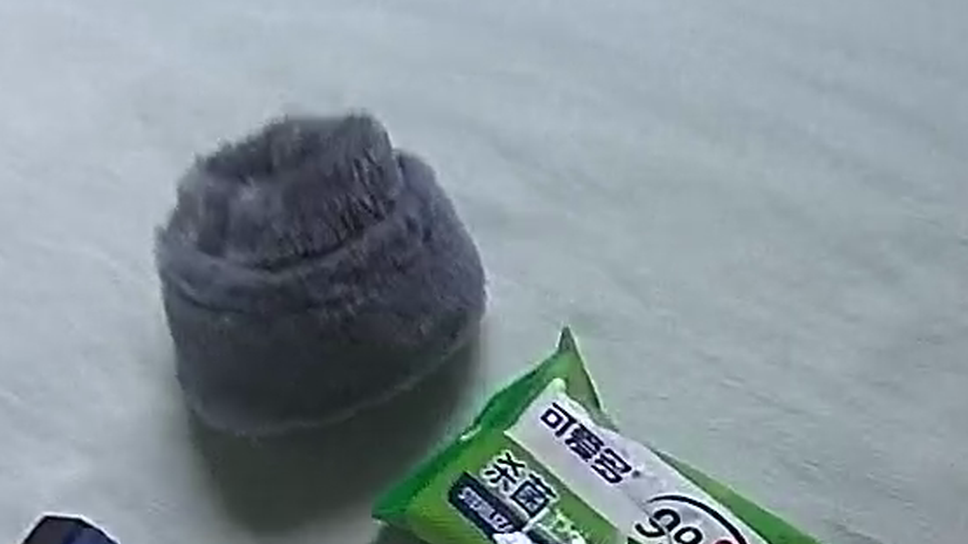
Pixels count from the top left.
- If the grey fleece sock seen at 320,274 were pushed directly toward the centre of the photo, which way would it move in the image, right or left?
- right
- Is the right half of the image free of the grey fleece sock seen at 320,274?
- yes
